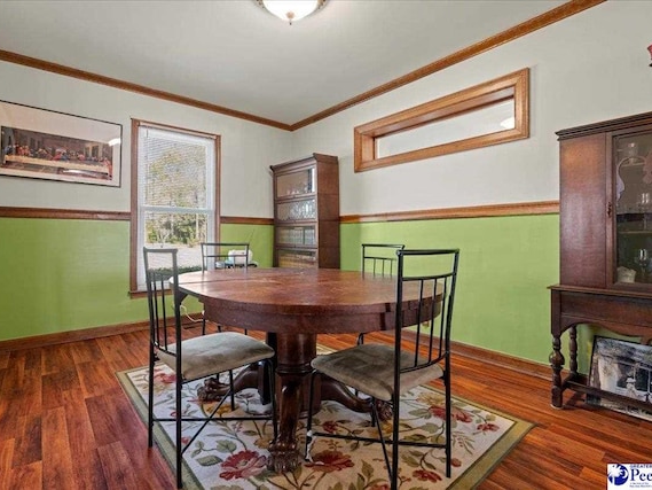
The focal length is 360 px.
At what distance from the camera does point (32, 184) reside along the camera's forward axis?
3.06m

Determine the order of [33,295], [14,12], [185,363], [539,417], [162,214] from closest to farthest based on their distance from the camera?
[185,363], [539,417], [14,12], [33,295], [162,214]

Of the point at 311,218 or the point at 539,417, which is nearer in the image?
the point at 539,417

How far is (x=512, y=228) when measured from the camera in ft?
8.84

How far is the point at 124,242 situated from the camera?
3546mm

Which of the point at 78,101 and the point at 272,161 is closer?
the point at 78,101

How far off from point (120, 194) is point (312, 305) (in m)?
3.10

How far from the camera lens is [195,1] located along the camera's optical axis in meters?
2.30

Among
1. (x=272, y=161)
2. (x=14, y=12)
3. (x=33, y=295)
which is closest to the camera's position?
(x=14, y=12)

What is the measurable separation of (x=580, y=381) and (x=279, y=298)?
209 centimetres

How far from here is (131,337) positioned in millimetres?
3397

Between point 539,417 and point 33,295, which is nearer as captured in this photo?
point 539,417

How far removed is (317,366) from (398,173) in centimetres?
241

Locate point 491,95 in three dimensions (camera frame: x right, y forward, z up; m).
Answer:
(1.31, 2.88, 1.19)

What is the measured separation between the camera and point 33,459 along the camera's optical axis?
1531 millimetres

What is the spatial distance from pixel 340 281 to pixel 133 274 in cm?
263

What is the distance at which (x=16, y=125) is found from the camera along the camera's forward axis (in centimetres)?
297

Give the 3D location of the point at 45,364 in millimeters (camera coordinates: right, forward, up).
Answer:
(-2151, 2681, -912)

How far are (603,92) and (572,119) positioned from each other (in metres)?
0.21

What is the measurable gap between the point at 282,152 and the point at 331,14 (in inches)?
96.5

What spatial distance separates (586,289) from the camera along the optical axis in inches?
79.2

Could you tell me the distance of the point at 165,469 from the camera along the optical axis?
148 cm

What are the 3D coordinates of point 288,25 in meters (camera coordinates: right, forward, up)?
(-0.28, 2.59, 1.59)
